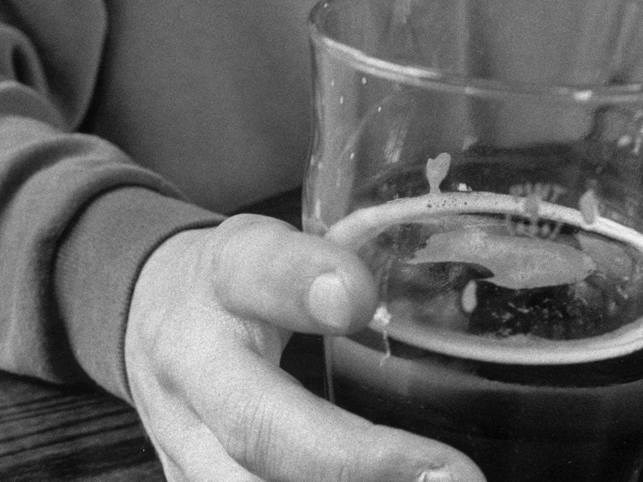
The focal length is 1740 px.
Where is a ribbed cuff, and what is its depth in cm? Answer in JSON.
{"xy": [112, 272], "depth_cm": 47.3}
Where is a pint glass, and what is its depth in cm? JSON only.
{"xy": [517, 279], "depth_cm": 35.2}
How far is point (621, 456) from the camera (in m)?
0.367
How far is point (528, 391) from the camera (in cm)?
34.7
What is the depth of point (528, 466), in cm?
35.5
